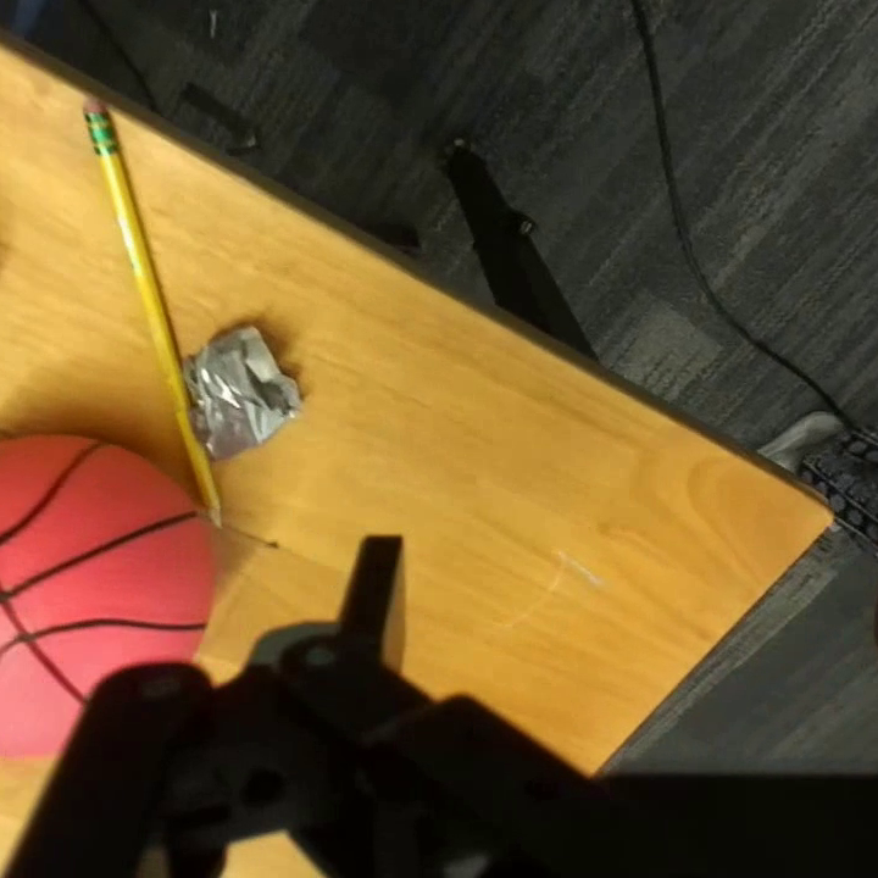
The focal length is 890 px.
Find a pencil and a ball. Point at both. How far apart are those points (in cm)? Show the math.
Pencil: at (149, 293), depth ~ 33.7 cm
Ball: at (39, 599), depth ~ 30.8 cm
Difference in the image plane ~ 11.4 cm
Depth difference = 33.7 - 30.8 = 2.9 cm
Straight-line distance = sqrt(difference in the image plane**2 + depth difference**2) = sqrt(11.4**2 + 2.9**2) = 11.8 cm
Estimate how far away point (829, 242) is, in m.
1.46
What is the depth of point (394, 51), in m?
1.25
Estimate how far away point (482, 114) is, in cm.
130.7
